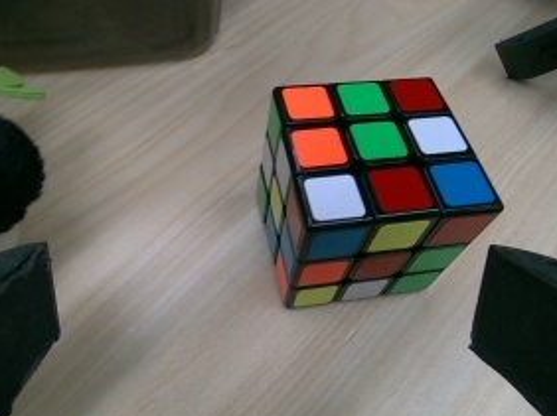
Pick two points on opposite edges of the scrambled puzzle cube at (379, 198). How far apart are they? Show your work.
Actual span ≈ 7.4 cm
Edges: (363, 83), (392, 292)
Span in the image = √((392 - 363)² + (292 - 83)²) = 211 px
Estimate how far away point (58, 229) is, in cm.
17.9
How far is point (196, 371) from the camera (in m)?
0.151
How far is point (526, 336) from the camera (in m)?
0.074
